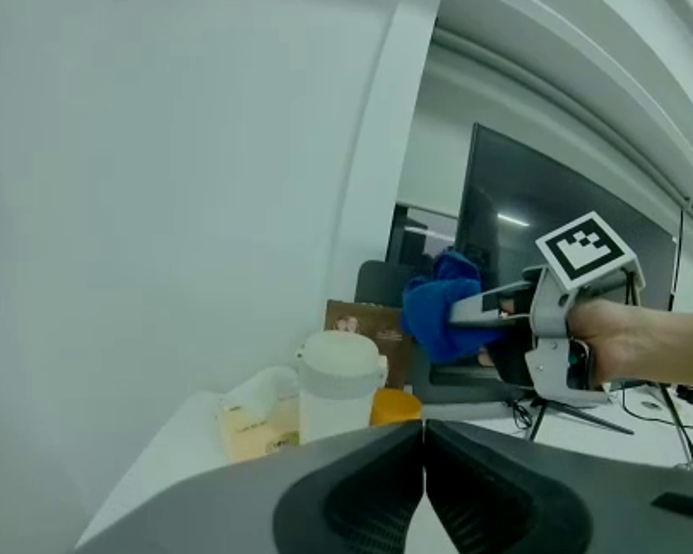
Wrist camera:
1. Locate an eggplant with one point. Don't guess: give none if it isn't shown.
none
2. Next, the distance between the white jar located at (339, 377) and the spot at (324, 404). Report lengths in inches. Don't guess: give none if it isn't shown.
roughly 1.3 inches
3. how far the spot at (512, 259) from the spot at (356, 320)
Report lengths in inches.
roughly 9.7 inches
